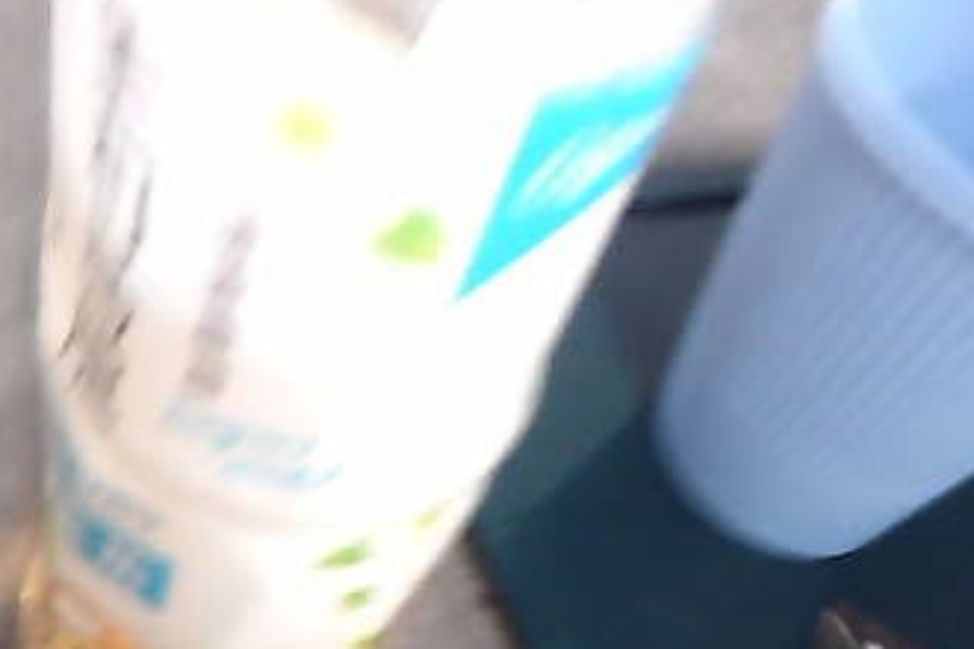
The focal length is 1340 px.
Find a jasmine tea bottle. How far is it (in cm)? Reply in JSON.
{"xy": [305, 216], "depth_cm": 11.8}
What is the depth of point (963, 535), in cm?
30.9
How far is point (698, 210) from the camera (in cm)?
35.8
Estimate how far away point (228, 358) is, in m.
0.134
